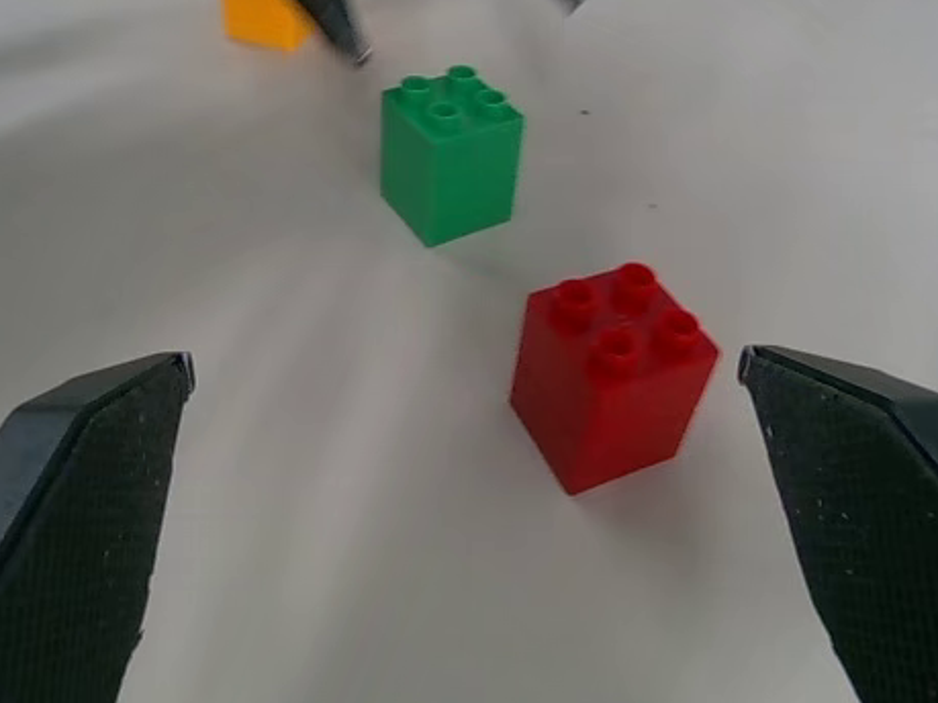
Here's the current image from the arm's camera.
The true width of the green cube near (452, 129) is 4.2 centimeters.
